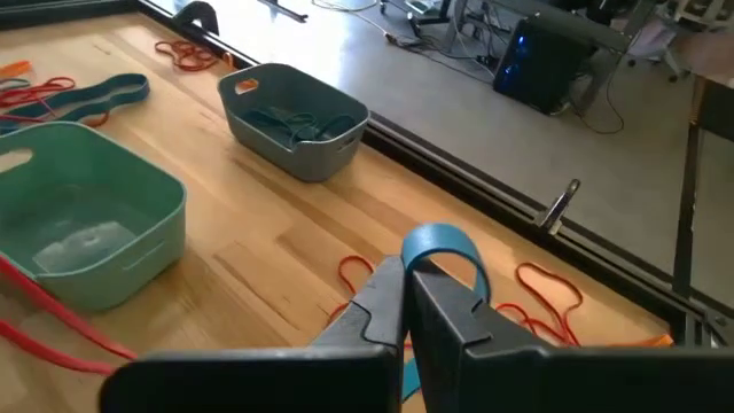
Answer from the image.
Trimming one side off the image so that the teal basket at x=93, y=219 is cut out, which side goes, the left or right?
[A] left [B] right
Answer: [A]
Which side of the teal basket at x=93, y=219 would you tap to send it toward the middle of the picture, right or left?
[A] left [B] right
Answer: [A]
